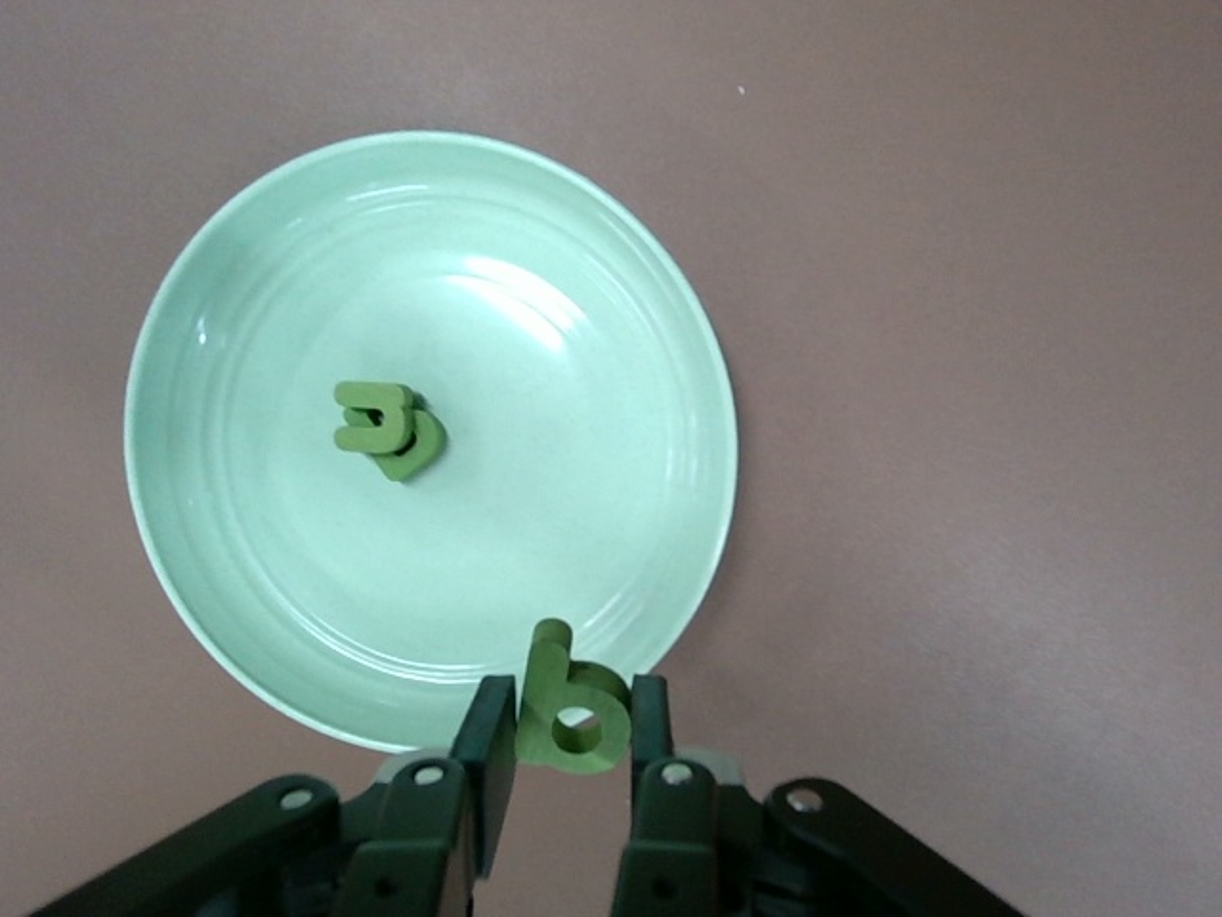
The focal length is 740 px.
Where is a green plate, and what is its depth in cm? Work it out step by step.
Pixel: (451, 266)
Opposite edges: (141, 535), (709, 326)
Span in the image = √((709 - 141)² + (535 - 326)²) = 605 px
Physical span ≈ 19.7 cm
Depth = focal length · physical span / span in the image = 740 · 19.7 / 605 = 24.1 cm
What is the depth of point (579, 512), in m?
0.256
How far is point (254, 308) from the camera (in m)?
0.254
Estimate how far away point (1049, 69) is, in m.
0.235
